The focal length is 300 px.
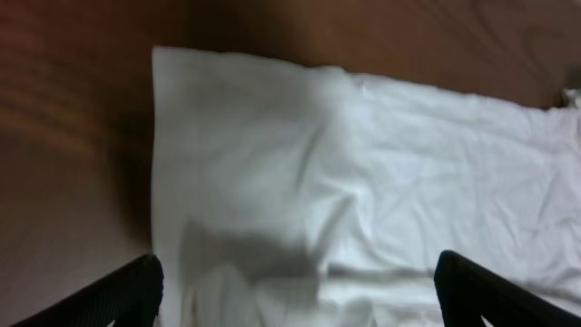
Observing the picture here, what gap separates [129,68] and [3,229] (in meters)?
0.104

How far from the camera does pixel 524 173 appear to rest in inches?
12.63

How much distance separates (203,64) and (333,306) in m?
0.192

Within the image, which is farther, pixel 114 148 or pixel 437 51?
pixel 437 51

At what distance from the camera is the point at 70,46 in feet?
0.525

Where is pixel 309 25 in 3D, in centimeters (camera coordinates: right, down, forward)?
(1.2, -10.4, 22.2)

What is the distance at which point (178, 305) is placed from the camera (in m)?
0.174

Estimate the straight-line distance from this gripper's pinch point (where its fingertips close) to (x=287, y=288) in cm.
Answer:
11.9

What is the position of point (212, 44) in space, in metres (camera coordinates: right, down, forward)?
(-0.052, -0.078, 0.191)

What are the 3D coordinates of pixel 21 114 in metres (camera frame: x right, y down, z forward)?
(-0.139, -0.025, 0.150)

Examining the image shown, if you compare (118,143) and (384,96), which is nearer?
(118,143)

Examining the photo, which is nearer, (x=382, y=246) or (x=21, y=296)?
(x=21, y=296)

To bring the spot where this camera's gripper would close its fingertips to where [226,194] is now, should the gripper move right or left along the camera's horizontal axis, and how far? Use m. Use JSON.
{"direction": "left", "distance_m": 0.041}

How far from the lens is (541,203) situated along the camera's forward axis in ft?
1.085

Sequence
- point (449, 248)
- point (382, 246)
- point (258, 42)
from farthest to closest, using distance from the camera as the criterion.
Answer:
point (449, 248) → point (382, 246) → point (258, 42)

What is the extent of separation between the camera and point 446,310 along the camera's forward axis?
0.094 meters

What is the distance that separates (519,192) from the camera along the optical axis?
316mm

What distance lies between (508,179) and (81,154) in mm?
376

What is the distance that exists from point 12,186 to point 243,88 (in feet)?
0.442

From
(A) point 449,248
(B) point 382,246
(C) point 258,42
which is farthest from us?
(A) point 449,248

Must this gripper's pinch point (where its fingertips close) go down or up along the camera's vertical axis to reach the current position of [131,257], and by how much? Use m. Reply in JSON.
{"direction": "down", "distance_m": 0.019}

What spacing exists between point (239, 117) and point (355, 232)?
122 millimetres

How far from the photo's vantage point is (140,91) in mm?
173

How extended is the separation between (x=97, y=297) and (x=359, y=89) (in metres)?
0.216

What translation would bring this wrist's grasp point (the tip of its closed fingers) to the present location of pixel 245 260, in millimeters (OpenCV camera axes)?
(-30, 29, 97)

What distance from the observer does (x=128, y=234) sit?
0.166 m

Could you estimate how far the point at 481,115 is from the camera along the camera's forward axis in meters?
0.297
